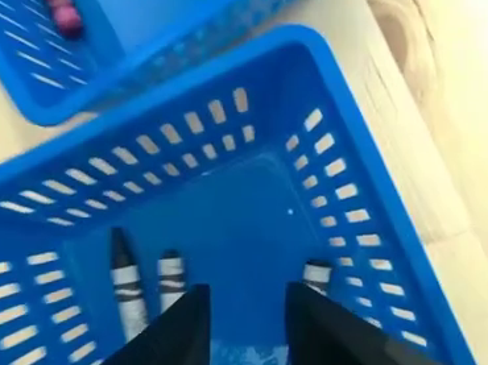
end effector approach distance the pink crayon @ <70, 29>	72 mm
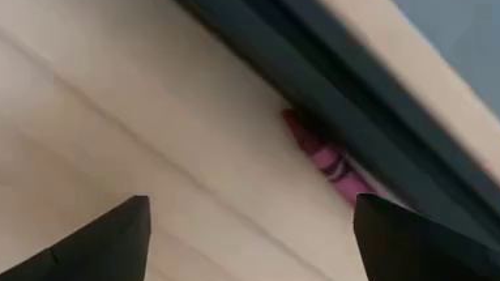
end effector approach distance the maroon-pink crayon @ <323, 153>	18 mm
